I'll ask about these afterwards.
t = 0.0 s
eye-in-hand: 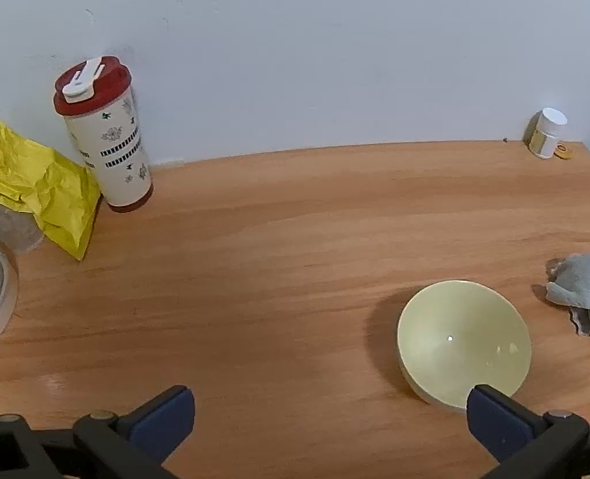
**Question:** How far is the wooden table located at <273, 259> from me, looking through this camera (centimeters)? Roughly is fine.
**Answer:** 46 centimetres

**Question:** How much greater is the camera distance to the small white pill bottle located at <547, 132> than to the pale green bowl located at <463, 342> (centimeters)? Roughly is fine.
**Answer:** 16 centimetres

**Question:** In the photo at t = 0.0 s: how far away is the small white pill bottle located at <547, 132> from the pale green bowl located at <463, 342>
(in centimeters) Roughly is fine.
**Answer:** 35 centimetres

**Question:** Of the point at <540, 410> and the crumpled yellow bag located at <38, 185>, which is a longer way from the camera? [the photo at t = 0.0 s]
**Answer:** The crumpled yellow bag located at <38, 185>

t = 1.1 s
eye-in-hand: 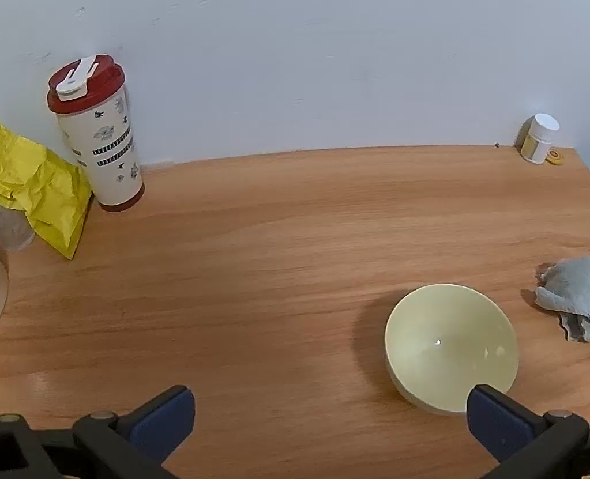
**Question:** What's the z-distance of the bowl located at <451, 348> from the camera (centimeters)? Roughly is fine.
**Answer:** 36 centimetres

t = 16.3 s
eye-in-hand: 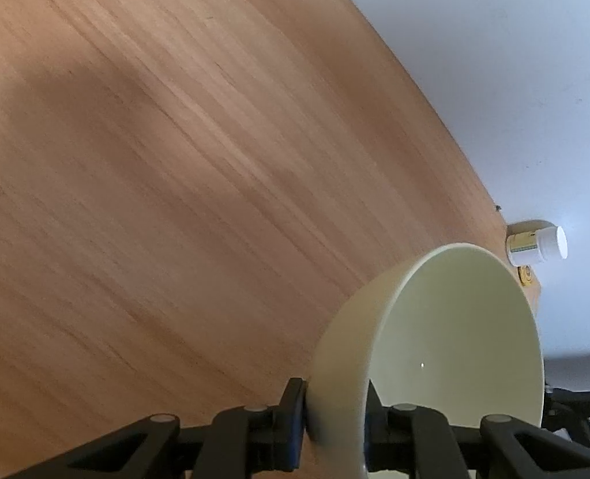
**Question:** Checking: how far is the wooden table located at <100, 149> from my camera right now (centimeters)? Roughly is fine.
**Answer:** 20 centimetres

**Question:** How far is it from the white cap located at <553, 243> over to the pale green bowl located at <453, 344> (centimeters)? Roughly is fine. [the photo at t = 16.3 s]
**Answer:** 34 centimetres

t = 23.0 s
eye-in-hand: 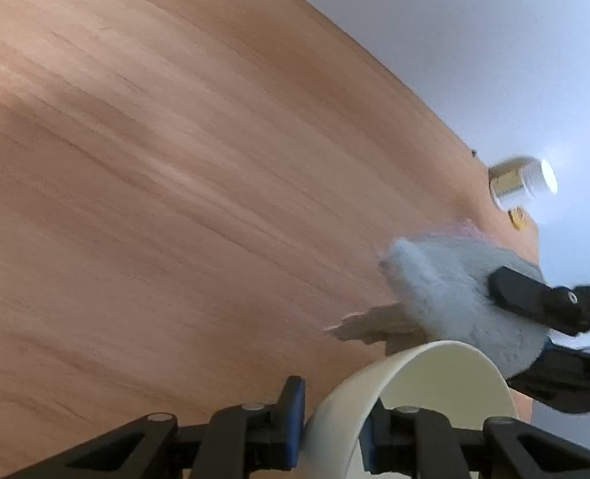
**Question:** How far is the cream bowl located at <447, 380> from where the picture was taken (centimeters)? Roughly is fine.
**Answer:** 17 centimetres

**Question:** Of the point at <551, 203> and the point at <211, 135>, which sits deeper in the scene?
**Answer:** The point at <551, 203>

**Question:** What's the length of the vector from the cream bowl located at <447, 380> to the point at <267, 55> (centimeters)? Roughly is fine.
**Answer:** 25 centimetres

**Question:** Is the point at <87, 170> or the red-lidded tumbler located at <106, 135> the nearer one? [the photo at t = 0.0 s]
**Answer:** The red-lidded tumbler located at <106, 135>

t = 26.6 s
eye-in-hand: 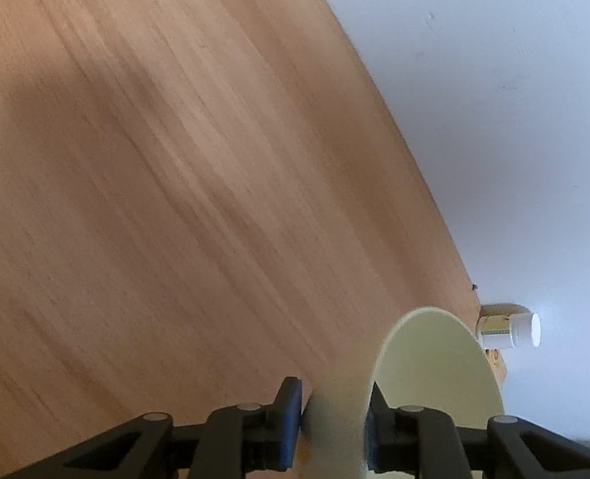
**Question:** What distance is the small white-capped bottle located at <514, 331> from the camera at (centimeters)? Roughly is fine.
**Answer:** 43 centimetres

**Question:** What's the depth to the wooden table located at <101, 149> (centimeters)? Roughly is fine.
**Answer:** 20 centimetres

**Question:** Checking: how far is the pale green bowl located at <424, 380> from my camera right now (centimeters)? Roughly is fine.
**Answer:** 18 centimetres

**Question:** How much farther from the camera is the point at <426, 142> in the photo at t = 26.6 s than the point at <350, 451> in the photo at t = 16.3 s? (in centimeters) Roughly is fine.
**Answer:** 29 centimetres

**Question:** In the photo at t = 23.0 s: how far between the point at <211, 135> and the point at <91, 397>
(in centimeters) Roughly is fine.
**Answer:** 16 centimetres

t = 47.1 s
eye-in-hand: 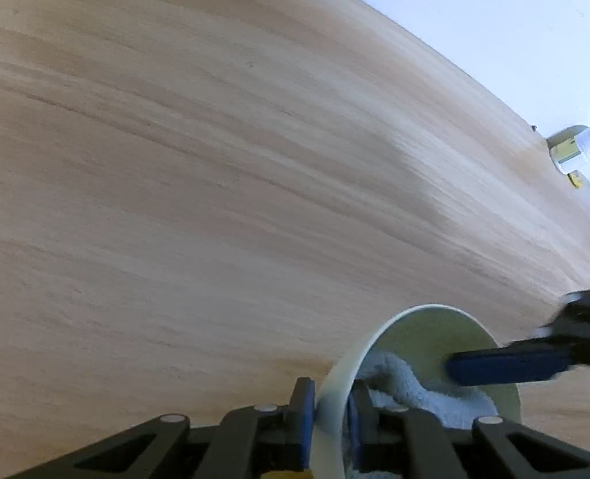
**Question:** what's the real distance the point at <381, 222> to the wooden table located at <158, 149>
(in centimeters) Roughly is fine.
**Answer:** 16 centimetres

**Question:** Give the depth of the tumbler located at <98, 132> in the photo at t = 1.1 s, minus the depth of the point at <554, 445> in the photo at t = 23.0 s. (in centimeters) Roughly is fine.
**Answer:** 34 centimetres

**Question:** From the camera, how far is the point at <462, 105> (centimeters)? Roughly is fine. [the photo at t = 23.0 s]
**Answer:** 40 centimetres

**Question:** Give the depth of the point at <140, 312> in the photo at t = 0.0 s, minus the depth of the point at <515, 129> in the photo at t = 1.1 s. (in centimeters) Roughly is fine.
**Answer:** -13 centimetres

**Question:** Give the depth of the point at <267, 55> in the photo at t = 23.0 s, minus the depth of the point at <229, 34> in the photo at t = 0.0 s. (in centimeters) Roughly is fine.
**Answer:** -13 centimetres

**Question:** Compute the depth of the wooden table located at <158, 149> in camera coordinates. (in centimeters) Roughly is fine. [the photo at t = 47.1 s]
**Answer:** 24 centimetres

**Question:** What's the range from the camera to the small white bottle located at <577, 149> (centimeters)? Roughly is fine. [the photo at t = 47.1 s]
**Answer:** 52 centimetres

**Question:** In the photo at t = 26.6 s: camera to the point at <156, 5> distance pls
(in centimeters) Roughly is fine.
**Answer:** 23 centimetres

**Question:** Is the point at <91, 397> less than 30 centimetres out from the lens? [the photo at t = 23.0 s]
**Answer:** Yes

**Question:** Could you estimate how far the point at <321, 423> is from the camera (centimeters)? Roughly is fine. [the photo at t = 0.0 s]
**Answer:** 35 centimetres

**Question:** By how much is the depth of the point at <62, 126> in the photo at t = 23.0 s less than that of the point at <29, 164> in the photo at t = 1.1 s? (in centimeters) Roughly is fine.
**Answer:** 22 centimetres

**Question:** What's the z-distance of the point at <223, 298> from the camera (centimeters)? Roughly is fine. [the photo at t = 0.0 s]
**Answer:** 43 centimetres

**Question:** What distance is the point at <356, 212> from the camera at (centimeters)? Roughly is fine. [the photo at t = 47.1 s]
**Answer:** 30 centimetres

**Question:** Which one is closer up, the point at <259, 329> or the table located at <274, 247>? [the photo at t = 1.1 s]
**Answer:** The point at <259, 329>

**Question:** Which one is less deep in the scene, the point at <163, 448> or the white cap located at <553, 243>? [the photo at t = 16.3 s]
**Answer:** The point at <163, 448>

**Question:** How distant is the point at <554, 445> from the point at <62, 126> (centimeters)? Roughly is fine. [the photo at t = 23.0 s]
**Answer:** 24 centimetres

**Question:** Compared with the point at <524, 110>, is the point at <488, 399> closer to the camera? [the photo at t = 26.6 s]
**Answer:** Yes

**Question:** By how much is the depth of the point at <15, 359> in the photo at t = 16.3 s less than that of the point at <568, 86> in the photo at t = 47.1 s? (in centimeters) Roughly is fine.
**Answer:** 32 centimetres

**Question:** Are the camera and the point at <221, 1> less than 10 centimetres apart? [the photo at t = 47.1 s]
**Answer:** No

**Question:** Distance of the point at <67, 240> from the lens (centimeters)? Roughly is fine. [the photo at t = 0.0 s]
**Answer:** 45 centimetres

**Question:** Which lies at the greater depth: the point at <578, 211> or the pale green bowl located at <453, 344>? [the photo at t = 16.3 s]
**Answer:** The point at <578, 211>

